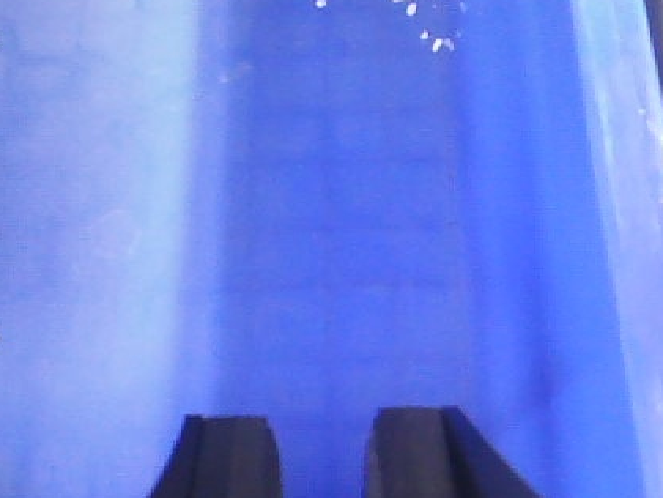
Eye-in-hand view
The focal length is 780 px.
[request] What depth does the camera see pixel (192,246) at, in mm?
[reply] roughly 352 mm
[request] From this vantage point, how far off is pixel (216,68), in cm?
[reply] roughly 39.2 cm
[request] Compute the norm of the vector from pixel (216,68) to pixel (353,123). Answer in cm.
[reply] roughly 7.6 cm
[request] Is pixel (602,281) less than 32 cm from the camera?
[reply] yes
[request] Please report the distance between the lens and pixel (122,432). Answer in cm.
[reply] roughly 31.9 cm
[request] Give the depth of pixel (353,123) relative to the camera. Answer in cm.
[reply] roughly 37.9 cm
